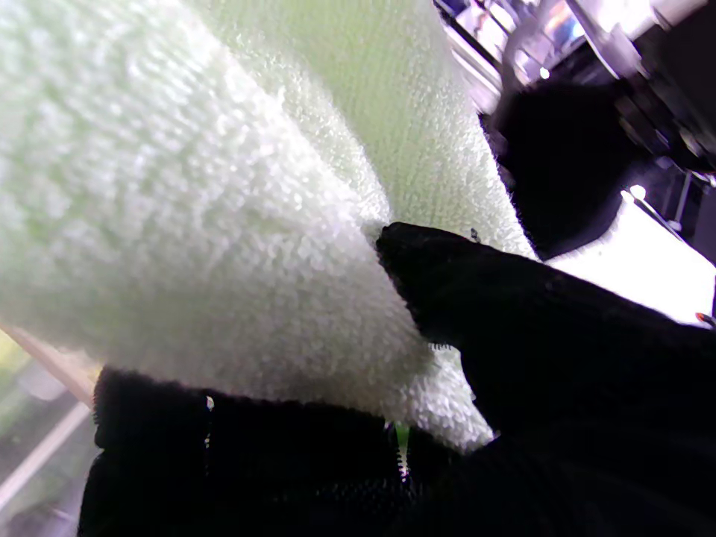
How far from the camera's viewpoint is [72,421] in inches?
16.86

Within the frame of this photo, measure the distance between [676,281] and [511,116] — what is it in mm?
1047

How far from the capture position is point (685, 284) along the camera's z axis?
96.5 centimetres

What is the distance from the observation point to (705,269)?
101.1 cm

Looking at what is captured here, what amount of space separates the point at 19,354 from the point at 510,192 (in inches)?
20.12

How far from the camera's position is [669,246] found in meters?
0.979

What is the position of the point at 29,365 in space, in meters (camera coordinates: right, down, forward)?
(-0.347, 0.103, 0.433)

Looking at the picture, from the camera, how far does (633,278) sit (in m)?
0.900

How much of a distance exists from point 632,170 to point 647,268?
95.2 cm

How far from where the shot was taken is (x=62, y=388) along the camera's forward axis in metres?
0.436

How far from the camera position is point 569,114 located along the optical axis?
6.68 inches

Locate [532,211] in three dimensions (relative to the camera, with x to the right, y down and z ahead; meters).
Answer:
(0.080, -0.026, 0.184)

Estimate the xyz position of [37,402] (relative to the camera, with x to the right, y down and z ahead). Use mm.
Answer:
(-332, 139, 424)

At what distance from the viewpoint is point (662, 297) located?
0.923 m

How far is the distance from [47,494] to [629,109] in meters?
0.557

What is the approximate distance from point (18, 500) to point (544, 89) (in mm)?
554

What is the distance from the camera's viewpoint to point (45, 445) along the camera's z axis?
414mm
